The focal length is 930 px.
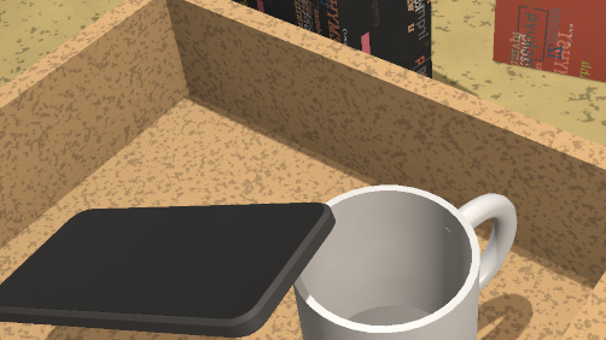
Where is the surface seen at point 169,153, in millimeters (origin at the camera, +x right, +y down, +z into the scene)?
(-73, -9, 516)

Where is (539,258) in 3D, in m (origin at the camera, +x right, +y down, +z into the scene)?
(0.112, 0.042, 0.437)

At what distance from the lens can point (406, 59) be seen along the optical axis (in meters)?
0.501

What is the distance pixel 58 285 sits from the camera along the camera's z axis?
0.375 metres

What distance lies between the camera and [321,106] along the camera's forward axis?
0.474 metres

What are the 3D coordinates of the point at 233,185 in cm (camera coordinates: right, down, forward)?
(-3.6, 0.8, 49.4)

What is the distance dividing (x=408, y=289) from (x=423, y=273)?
0.64 inches

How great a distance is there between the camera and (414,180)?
1.519 ft

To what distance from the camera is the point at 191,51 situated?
0.520 m

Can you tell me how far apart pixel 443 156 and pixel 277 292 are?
0.149m

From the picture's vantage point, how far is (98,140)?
1.656 feet

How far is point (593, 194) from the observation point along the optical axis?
1.275ft

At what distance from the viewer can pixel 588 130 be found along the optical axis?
49.8 centimetres

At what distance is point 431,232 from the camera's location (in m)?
0.376
